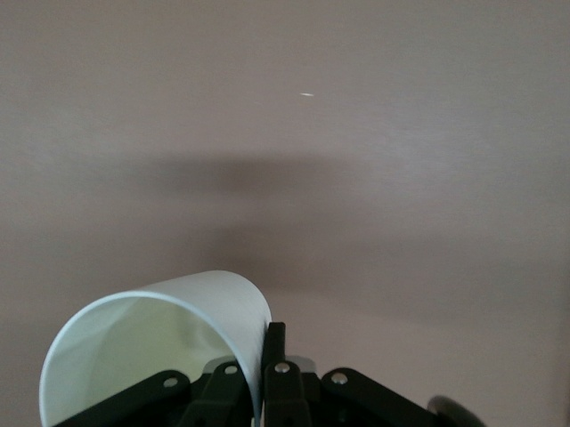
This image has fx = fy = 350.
How far away from the viewer does pixel [550, 114] sit (cm)?
25.4

What distance is pixel [224, 358] from the camera at (cm)?
20.1

What is the distance between pixel [428, 69] and pixel [478, 246], measured point to point (cm)?
14.4

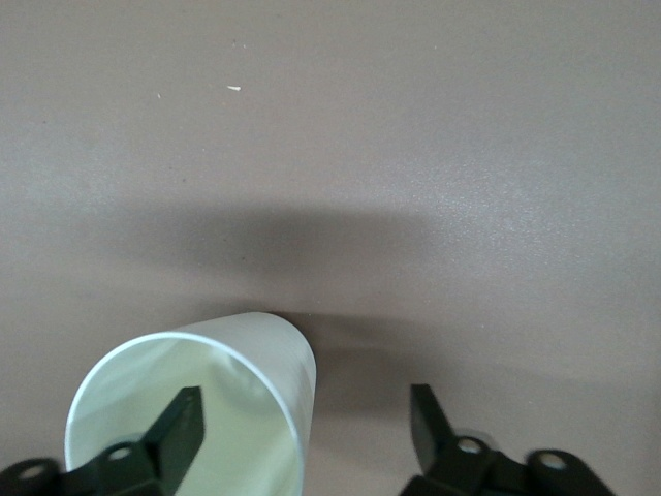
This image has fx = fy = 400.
How far away from the viewer does pixel [106, 430] sit (cm)?
13.6

What distance is pixel [194, 235] from the camera at (cm)?
20.1

What is the distance between pixel [58, 72] and pixel [295, 404], measured point to point (cm)?
20.9

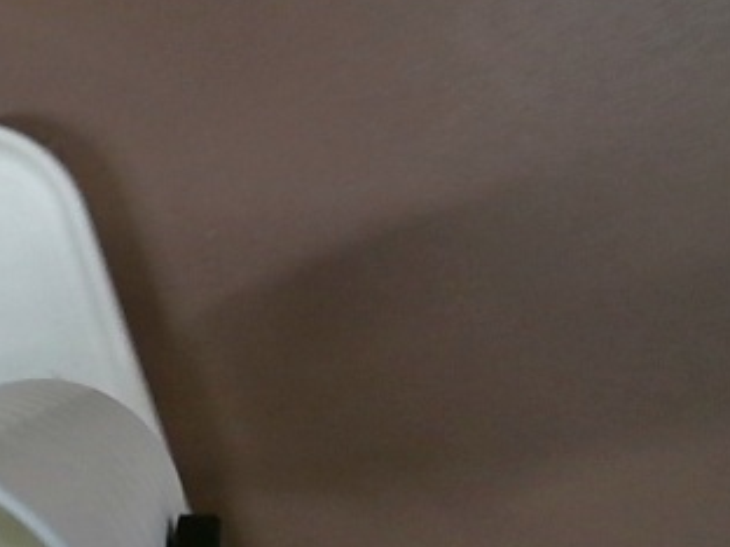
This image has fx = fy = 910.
How far away from the viewer does pixel [242, 417] sit (cm)?
25.1

What distance is pixel [621, 471] from the camera at (cm)?
25.2

What is the distance between pixel [242, 417] and pixel [565, 115], measured point to point (cm)?
11.7

